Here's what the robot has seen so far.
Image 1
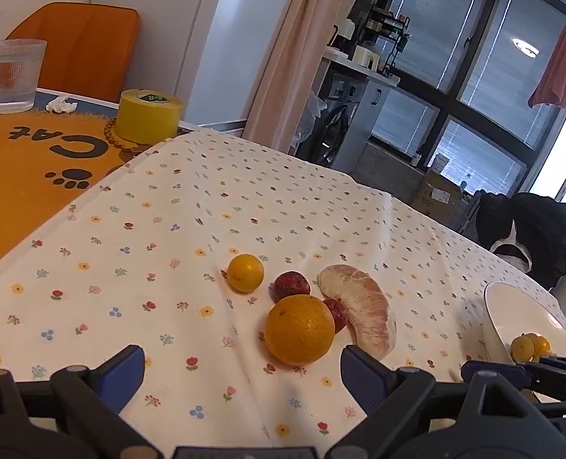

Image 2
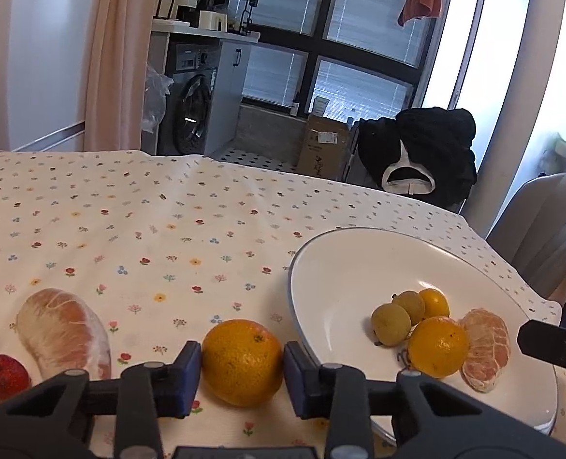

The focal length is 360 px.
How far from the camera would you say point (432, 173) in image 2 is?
109.8 centimetres
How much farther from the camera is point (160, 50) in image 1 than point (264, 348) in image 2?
70.8 centimetres
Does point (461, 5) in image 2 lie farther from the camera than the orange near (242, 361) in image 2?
yep
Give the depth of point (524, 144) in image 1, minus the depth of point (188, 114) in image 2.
52.1 centimetres
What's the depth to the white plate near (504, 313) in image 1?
33.3 centimetres
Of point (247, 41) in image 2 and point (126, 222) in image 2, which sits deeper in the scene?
point (247, 41) in image 2
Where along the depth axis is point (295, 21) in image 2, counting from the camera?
239.4 centimetres
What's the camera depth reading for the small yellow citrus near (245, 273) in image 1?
23.5 centimetres
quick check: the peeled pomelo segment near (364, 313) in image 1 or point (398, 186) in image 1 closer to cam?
the peeled pomelo segment near (364, 313) in image 1
